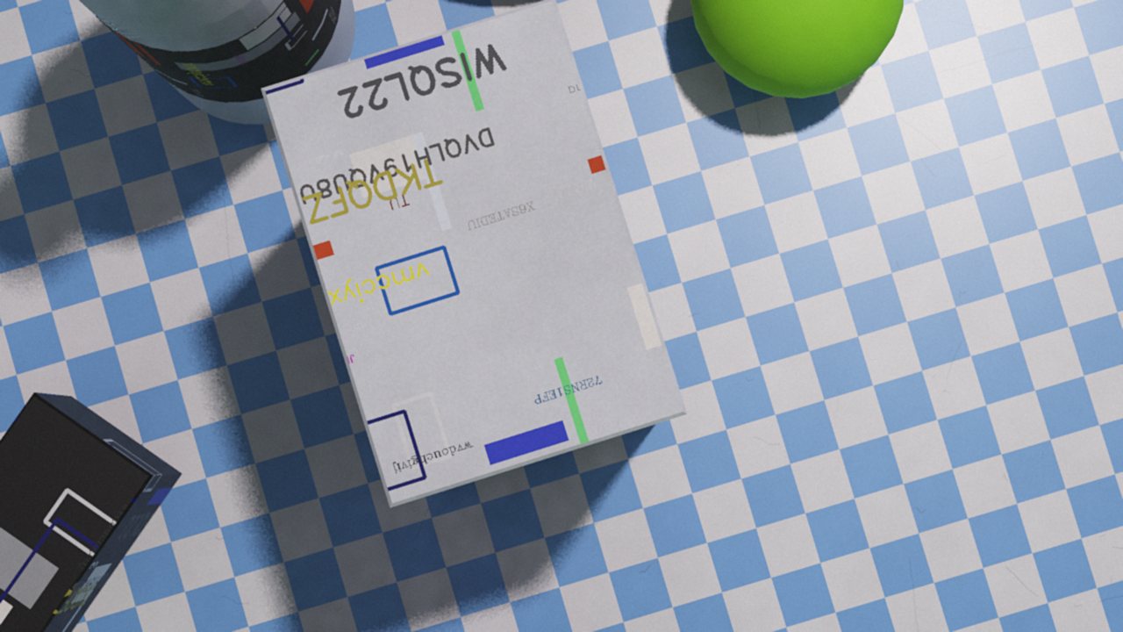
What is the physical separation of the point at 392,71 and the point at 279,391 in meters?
0.179

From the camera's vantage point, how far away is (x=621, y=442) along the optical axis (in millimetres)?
615

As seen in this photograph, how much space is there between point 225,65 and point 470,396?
0.417 feet

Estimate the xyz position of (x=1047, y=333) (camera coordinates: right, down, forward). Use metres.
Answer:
(0.143, 0.005, 0.616)

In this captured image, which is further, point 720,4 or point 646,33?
point 646,33

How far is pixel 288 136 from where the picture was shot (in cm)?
45.9

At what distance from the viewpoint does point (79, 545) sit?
0.569 m

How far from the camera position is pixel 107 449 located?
1.871 feet

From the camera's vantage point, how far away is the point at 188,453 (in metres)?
0.615

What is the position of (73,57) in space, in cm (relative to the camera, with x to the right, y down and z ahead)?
(-14.5, -7.7, 62.2)

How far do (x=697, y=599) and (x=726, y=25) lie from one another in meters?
0.166

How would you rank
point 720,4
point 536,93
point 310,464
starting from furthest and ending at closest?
1. point 310,464
2. point 720,4
3. point 536,93

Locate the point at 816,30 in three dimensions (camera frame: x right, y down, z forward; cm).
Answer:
(6.9, -7.8, 56.9)

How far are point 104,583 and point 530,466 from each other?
0.129m

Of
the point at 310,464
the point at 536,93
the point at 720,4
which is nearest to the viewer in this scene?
the point at 536,93

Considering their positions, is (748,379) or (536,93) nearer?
(536,93)

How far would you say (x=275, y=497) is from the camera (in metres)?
0.614

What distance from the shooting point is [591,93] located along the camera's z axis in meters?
0.621

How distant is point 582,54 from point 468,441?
19.9cm

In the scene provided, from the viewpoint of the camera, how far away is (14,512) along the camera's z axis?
56.9 cm

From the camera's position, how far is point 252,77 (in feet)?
1.810

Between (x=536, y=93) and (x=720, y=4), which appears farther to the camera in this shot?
(x=720, y=4)

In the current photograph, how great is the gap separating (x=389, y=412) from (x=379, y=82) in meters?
0.073
